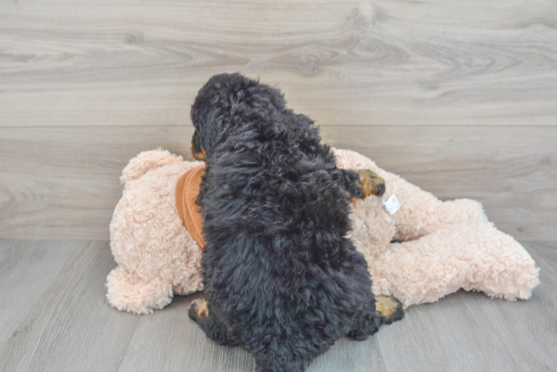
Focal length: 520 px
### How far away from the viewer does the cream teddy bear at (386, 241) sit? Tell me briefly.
Looking through the camera, the cream teddy bear at (386, 241) is about 55.0 centimeters away.

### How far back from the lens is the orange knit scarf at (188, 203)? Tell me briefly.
Looking through the camera, the orange knit scarf at (188, 203) is about 50.9 centimeters away.

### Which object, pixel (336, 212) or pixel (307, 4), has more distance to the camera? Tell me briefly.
Of pixel (336, 212) and pixel (307, 4), the more remote from the camera is pixel (307, 4).

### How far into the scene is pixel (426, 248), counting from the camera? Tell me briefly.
Along the camera's viewing axis, pixel (426, 248) is 55.5 centimeters out.

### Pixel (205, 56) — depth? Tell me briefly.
Pixel (205, 56) lies at roughly 58.0 centimeters from the camera.

